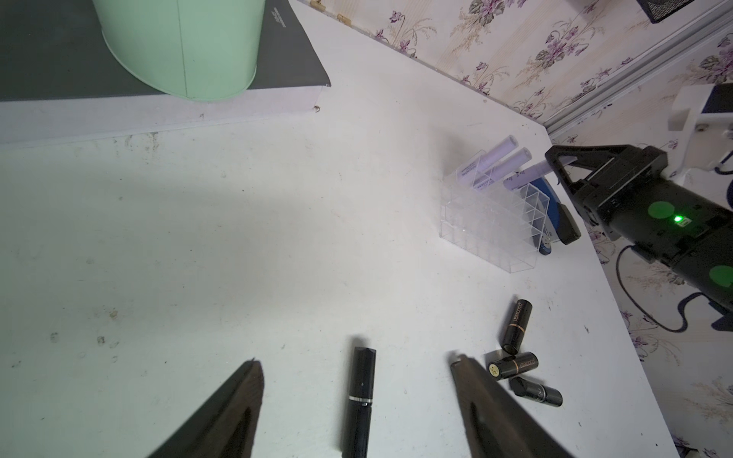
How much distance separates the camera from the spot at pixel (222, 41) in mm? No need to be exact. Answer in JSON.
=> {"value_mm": 175}
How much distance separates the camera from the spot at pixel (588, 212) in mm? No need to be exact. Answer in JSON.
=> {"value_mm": 255}
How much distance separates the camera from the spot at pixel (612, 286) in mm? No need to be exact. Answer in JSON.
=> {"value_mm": 628}
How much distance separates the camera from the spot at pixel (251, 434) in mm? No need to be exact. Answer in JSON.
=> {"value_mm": 85}
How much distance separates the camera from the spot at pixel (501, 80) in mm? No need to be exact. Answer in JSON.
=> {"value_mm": 608}
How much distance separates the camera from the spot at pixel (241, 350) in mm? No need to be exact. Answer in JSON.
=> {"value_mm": 199}
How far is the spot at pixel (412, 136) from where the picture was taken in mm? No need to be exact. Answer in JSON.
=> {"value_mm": 394}
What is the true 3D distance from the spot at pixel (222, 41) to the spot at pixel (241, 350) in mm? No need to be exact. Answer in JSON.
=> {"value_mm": 210}
